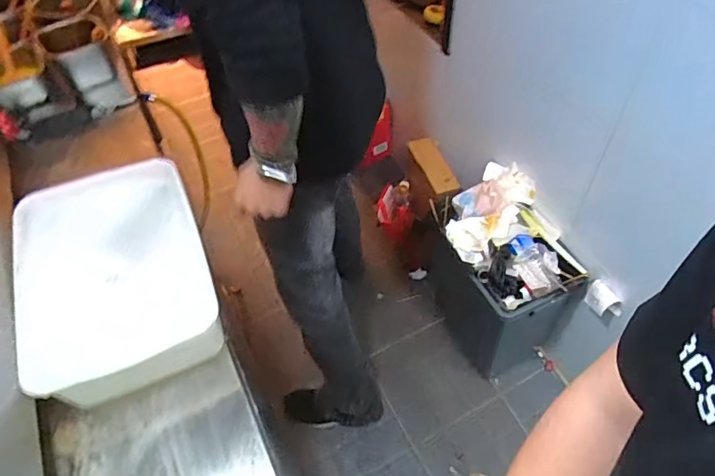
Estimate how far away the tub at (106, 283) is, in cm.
76.2
